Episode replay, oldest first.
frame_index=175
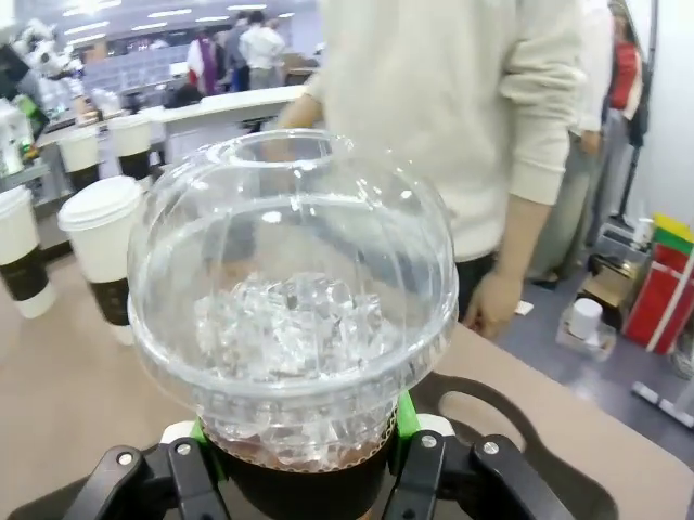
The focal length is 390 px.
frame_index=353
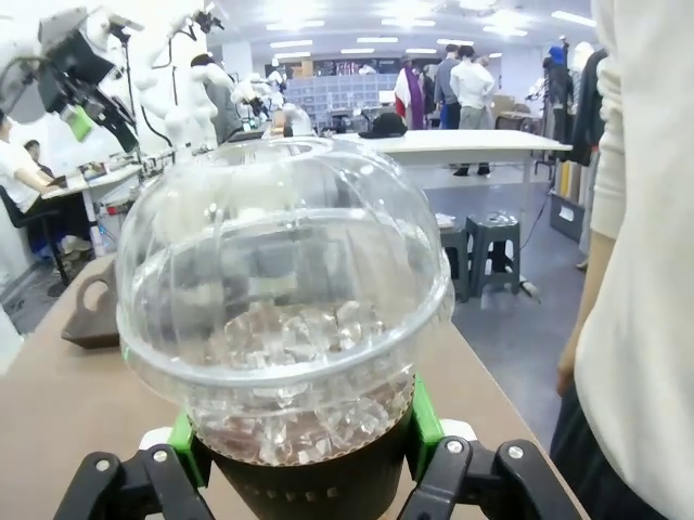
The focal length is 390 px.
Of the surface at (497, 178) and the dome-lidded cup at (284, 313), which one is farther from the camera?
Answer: the surface at (497, 178)
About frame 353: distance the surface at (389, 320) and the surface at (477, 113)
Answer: roughly 4.96 meters
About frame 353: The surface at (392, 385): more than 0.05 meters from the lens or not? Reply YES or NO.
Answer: YES
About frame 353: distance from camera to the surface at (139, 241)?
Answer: roughly 0.09 meters
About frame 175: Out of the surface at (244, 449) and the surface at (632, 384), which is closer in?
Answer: the surface at (244, 449)
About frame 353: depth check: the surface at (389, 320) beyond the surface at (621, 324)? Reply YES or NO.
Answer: NO
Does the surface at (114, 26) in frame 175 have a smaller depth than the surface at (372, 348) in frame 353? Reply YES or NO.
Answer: NO
